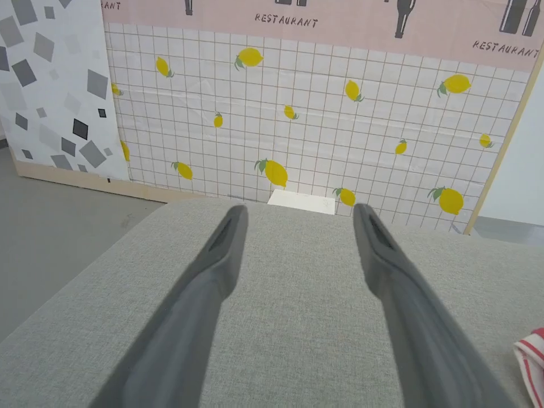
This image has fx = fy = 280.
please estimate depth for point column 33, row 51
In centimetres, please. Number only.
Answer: 93.3
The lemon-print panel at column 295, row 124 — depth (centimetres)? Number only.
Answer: 87.3
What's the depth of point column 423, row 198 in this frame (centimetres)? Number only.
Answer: 89.3
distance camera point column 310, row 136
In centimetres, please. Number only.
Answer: 88.1
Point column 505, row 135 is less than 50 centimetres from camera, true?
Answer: no
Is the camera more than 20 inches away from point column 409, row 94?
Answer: yes
